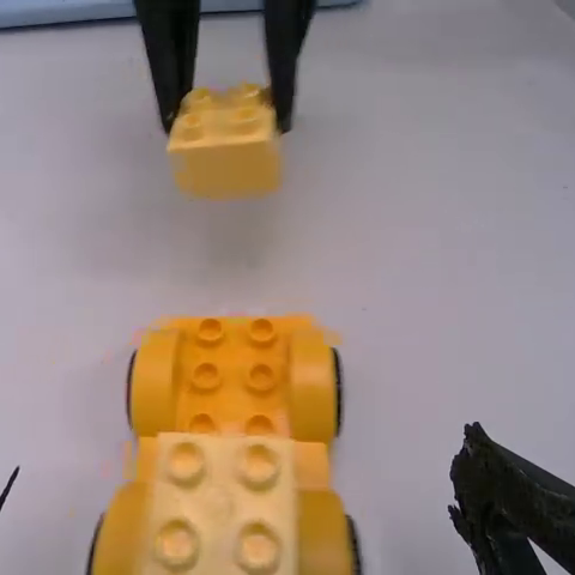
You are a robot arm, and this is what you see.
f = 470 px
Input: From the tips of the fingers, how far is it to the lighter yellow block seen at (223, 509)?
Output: roughly 1.2 centimetres
